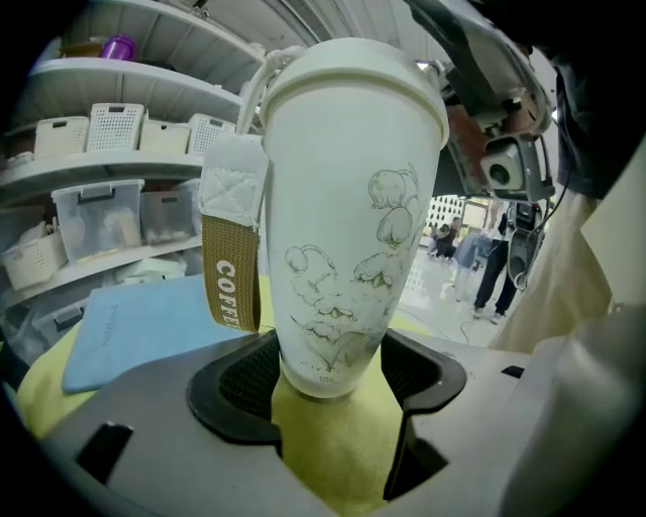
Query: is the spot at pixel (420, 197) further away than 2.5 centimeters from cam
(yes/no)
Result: yes
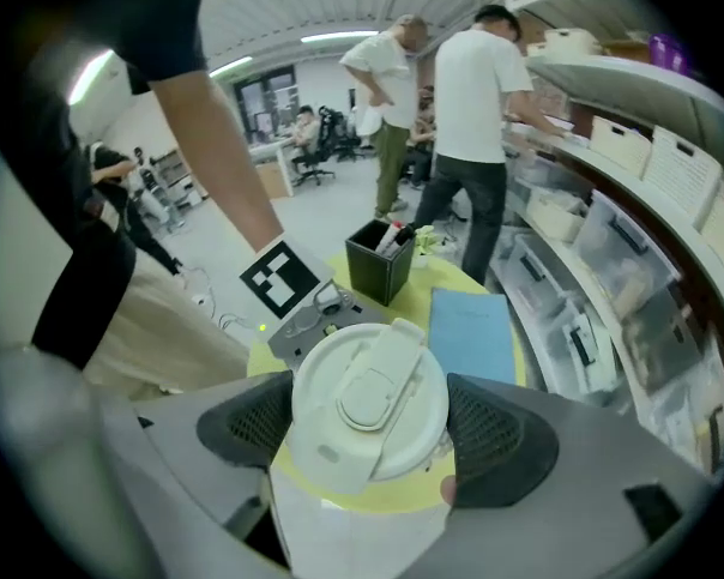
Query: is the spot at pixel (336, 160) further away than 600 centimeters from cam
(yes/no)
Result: no
